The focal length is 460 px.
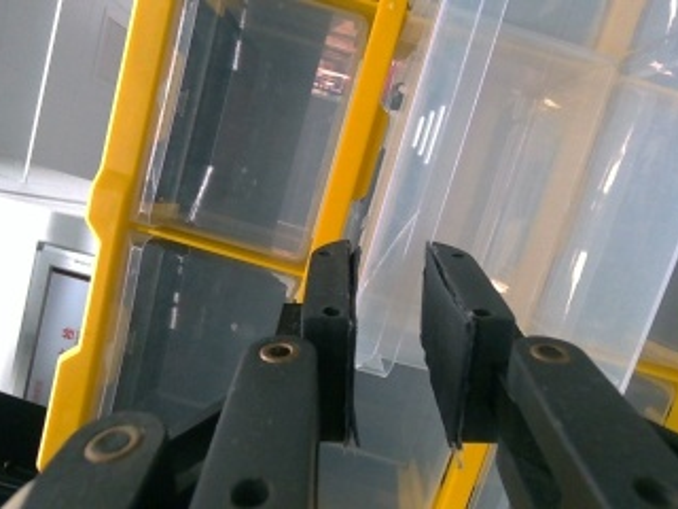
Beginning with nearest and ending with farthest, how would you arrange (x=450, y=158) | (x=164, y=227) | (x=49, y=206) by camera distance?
1. (x=450, y=158)
2. (x=164, y=227)
3. (x=49, y=206)

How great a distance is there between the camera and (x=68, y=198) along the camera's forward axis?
147.1 cm

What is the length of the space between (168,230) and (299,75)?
92mm

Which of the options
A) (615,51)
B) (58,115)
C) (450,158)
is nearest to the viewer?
(450,158)

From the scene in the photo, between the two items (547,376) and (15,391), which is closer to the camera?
(547,376)

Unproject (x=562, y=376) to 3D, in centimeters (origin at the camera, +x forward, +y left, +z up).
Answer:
(6.6, -3.2, -1.8)

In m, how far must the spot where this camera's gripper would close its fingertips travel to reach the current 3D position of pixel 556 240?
0.10

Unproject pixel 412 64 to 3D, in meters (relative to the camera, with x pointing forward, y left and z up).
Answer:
(0.196, -0.031, 0.081)

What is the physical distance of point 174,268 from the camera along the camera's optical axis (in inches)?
8.57

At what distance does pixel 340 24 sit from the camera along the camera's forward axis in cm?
20.0

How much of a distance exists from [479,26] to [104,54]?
1.72 metres

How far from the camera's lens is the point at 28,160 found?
1463mm

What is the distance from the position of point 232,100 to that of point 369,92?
0.06m

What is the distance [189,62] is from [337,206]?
88mm

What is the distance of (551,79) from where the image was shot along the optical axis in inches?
6.57

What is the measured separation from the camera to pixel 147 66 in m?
0.20

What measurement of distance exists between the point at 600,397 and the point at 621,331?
0.07 metres

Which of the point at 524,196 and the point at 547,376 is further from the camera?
the point at 524,196

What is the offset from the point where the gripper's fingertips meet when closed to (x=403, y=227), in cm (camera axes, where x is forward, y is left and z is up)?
(-0.5, -0.5, 1.4)

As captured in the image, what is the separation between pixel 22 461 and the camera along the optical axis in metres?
1.28

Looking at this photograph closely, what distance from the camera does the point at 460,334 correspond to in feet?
0.26

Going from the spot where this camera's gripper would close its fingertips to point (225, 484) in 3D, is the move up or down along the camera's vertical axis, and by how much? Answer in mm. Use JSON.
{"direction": "down", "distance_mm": 17}

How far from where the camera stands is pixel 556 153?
0.567 feet

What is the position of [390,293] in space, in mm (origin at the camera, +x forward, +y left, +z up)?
(115, -13, -10)

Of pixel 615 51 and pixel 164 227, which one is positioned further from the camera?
pixel 164 227

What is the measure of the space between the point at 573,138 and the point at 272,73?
0.420ft

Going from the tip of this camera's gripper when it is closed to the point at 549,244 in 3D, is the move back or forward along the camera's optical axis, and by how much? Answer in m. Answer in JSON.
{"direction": "forward", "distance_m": 0.067}
